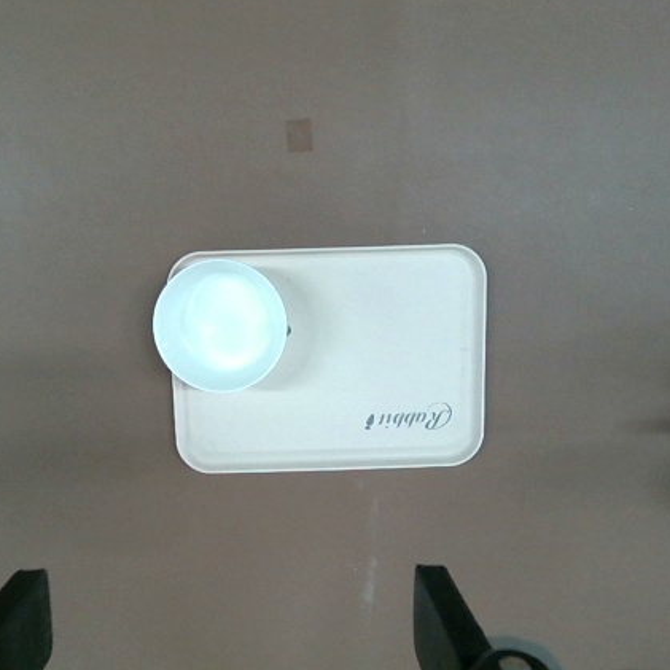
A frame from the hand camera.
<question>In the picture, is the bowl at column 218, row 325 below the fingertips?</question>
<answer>no</answer>
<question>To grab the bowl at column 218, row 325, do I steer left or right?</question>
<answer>left</answer>
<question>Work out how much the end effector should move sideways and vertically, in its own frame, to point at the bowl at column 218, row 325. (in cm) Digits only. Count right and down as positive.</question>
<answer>[-4.2, -4.5]</answer>
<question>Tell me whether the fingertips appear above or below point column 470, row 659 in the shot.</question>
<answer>above</answer>
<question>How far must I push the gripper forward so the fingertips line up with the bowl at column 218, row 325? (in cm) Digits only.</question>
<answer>42.3</answer>
